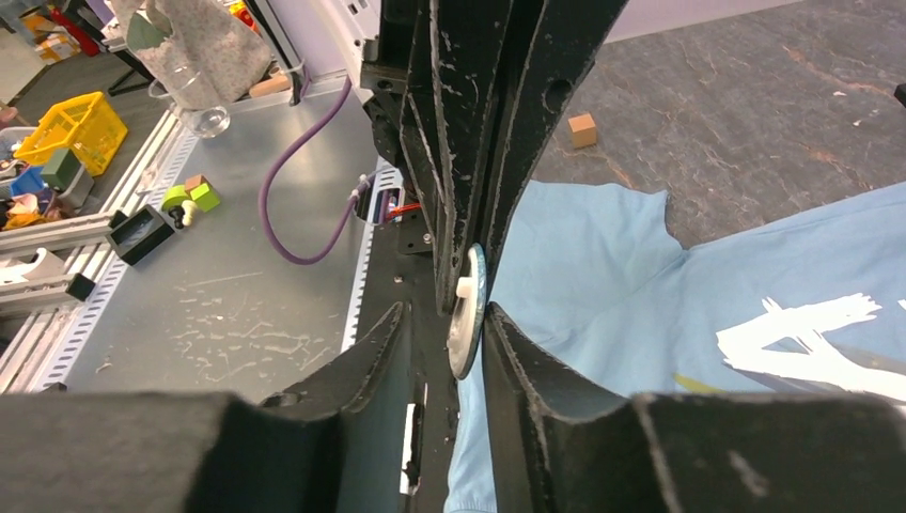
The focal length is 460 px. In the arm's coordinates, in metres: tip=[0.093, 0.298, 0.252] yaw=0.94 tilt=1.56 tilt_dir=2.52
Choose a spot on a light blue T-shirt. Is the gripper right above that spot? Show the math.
Light blue T-shirt: at (763, 312)
Going straight down, the gripper lands at: (447, 314)
Error right in the image ~ 0.197 m
Error up in the image ~ 0.110 m
Image right, in the arm's axes = (cos(yaw), sin(yaw)) = (cos(0.94), sin(0.94)) = (0.590, 0.808)
Image up, in the arm's axes = (-sin(yaw), cos(yaw)) = (-0.808, 0.590)
Move = error right * image right + error up * image up = 0.197 * (0.590, 0.808) + 0.110 * (-0.808, 0.590) = (0.027, 0.224) m
Target = tip + move = (0.093, 0.298) + (0.027, 0.224) = (0.120, 0.522) m
Distance to move = sqrt(0.027**2 + 0.224**2) = 0.226 m
Lined up (within 0.02 m)? 0.226 >= 0.02, so no
